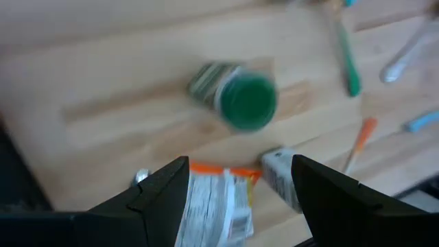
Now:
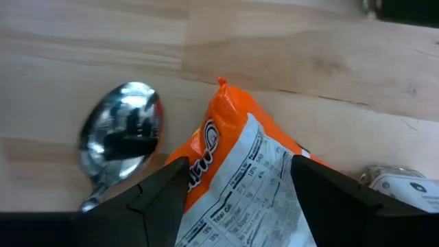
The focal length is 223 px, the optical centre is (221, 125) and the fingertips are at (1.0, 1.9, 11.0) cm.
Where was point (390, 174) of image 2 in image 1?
[266, 154]
